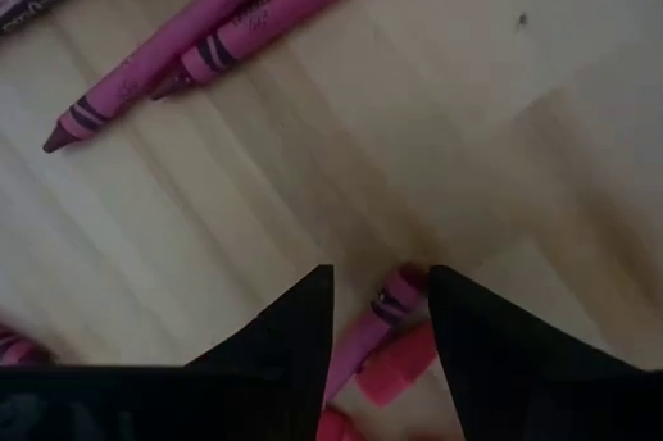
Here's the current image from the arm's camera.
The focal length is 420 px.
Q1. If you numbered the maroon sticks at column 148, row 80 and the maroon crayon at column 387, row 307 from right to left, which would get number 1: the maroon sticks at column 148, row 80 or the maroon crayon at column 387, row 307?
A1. the maroon crayon

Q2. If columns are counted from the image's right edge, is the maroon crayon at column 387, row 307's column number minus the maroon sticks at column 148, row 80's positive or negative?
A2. negative

